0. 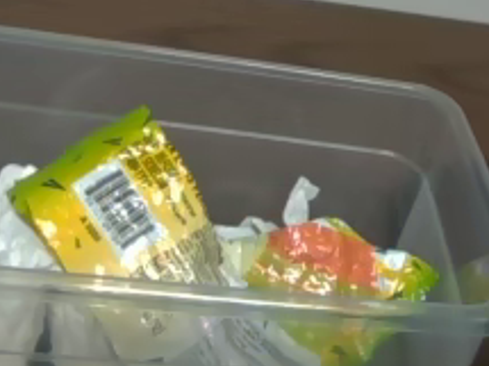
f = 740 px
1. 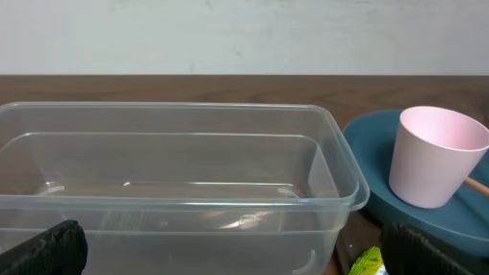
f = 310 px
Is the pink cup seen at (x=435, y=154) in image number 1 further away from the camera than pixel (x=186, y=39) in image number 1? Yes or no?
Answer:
no
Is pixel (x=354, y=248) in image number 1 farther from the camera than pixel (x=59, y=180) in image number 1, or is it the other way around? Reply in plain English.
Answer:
Comparing how far pixel (x=354, y=248) in image number 1 and pixel (x=59, y=180) in image number 1 are from the camera, the farther is pixel (x=59, y=180) in image number 1.
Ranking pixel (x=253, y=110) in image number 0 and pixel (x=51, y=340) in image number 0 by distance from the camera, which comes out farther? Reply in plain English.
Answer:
Between pixel (x=253, y=110) in image number 0 and pixel (x=51, y=340) in image number 0, the more distant from the lens is pixel (x=253, y=110) in image number 0.
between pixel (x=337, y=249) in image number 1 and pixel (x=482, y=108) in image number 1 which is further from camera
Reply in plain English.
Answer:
Between pixel (x=337, y=249) in image number 1 and pixel (x=482, y=108) in image number 1, the one lying at greater depth is pixel (x=482, y=108) in image number 1.
